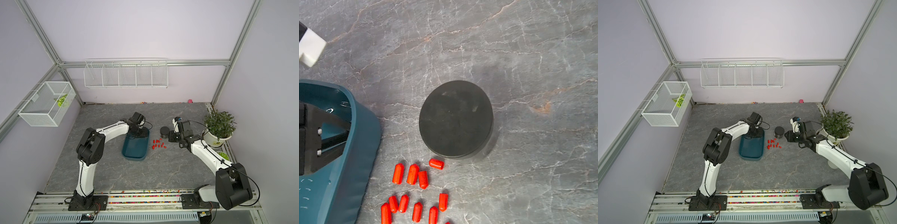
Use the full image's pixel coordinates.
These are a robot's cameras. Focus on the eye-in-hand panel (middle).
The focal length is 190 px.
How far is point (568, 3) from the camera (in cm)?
21.4
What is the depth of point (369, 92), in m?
0.296
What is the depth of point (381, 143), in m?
0.266
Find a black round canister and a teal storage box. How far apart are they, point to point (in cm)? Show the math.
Black round canister: pixel (455, 118), depth ≈ 17.0 cm
Teal storage box: pixel (360, 168), depth ≈ 22.8 cm
Gap in the image plane ≈ 12.0 cm
Depth gap = 22.8 − 17.0 = 5.8 cm
Total distance = √(gap in the image plane² + depth gap²) = √(12.0² + 5.8²) = 13.3 cm
